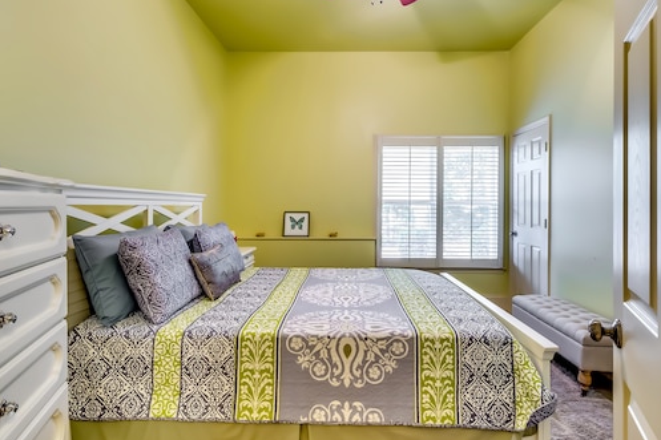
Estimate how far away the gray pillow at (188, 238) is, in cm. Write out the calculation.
Edges: (165, 227), (205, 228)
Actual size ≈ 25.4 cm
Apparent size = √((205 - 165)² + (228 - 227)²) = 40 px
Focal length ≈ 350 px
Depth = focal length · actual size / apparent size = 350 · 25.4 / 40 = 222.2 cm
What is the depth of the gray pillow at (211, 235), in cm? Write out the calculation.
Edges: (191, 248), (235, 236)
Actual size ≈ 30.0 cm
Apparent size = √((235 - 191)² + (248 - 236)²) = 46 px
Depth = focal length · actual size / apparent size = 350 · 30.0 / 46 = 228.3 cm
